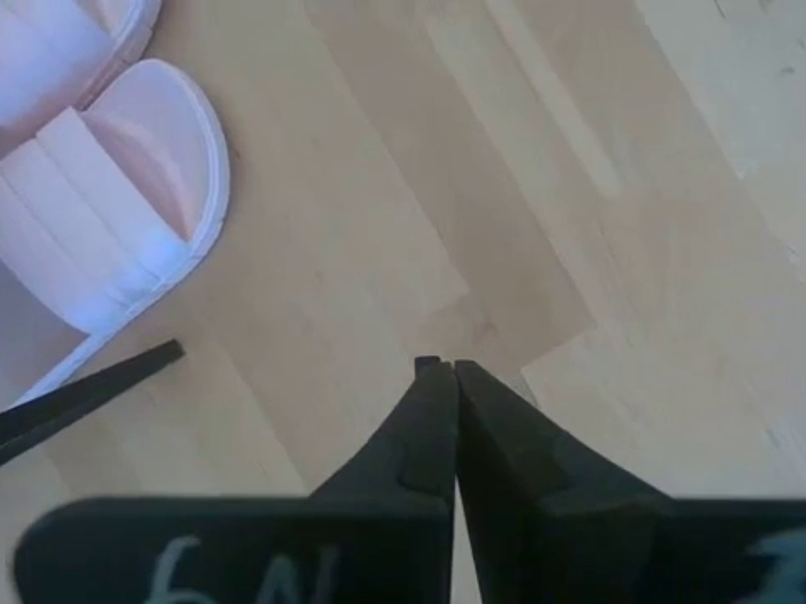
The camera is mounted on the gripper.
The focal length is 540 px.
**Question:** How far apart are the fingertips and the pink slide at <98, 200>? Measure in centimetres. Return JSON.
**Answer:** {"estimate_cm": 24.3}

